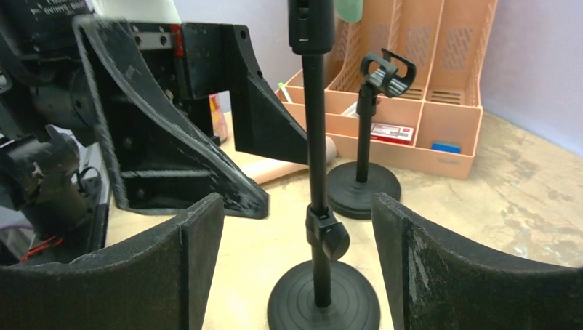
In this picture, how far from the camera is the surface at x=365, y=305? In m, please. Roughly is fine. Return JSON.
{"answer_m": 0.31}

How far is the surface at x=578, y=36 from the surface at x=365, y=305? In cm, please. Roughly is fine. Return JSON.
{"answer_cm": 54}

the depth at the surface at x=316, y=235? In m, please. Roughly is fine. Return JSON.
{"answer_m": 0.22}

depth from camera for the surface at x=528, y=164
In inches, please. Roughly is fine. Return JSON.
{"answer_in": 19}

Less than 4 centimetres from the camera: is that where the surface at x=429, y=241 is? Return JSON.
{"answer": false}

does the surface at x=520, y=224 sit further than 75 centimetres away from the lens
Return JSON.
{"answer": false}

